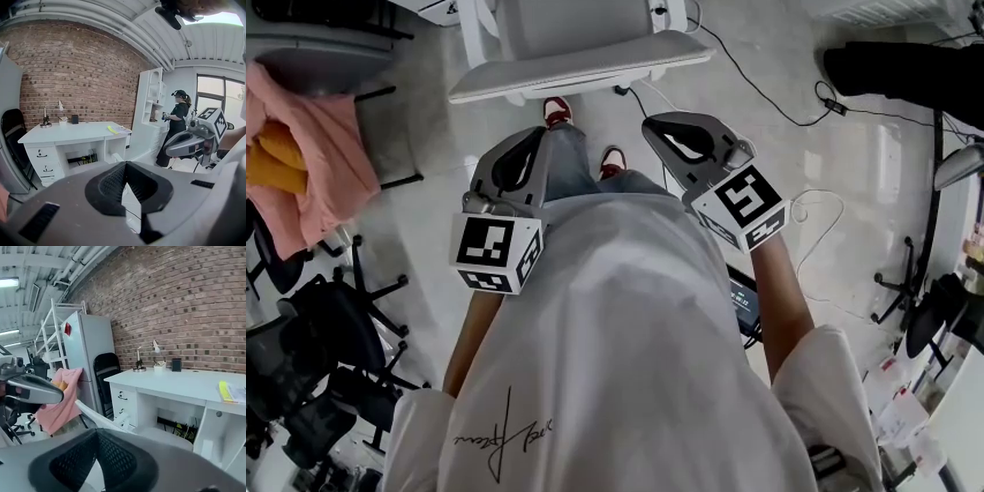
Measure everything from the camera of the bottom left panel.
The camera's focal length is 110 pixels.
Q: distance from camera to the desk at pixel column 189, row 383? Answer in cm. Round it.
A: 73 cm
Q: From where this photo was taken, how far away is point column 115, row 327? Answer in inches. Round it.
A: 60 in
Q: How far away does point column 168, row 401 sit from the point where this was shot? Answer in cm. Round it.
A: 114 cm
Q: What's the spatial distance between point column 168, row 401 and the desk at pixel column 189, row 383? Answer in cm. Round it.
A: 48 cm
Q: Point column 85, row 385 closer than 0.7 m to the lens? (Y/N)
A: N
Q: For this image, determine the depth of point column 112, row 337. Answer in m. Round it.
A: 1.52 m
